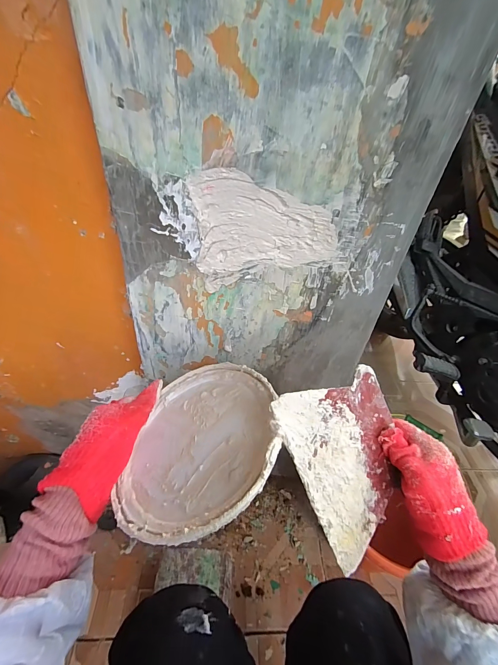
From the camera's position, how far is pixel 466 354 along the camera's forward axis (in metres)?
0.69

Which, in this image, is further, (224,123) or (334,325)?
(334,325)

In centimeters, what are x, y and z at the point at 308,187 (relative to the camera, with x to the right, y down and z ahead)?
(6.0, -14.7, 30.5)

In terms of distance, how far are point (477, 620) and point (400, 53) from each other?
47.0 centimetres

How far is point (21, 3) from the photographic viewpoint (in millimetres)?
226

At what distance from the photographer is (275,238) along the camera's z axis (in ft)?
1.11

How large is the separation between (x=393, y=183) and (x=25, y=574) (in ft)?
1.57

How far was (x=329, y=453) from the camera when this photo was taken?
0.28m

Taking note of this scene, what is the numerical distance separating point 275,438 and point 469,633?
216 millimetres

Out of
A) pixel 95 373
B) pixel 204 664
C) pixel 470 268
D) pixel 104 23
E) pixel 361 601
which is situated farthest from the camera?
pixel 470 268

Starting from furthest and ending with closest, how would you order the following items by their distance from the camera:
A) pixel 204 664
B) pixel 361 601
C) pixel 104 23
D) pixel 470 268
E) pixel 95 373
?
pixel 470 268 → pixel 95 373 → pixel 361 601 → pixel 204 664 → pixel 104 23

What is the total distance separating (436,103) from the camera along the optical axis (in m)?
0.26

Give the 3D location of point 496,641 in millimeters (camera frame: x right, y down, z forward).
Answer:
(191, 238, 232)

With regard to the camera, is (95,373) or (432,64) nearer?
(432,64)

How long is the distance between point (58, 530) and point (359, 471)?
0.27 meters

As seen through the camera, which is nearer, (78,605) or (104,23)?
(104,23)

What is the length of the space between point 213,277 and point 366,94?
0.742ft

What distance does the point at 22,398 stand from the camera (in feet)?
1.84

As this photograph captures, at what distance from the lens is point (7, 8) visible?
0.743ft

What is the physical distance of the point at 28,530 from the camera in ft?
0.82

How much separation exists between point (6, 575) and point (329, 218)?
0.43 meters

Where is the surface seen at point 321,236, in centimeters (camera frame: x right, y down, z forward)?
(8.2, -10.9, 34.0)

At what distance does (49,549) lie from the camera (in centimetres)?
24.8
